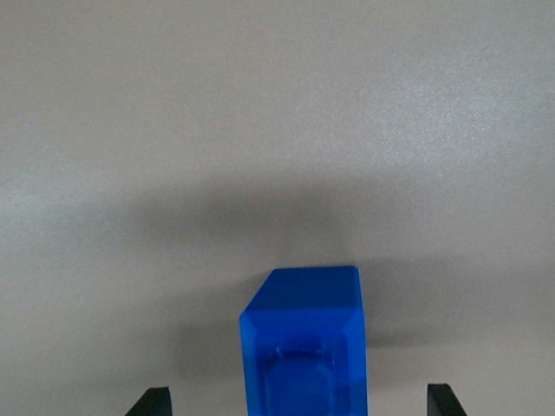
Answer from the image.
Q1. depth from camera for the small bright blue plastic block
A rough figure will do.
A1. ~16 cm

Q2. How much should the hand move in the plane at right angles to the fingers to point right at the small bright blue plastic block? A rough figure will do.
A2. left by 0 cm; up by 2 cm

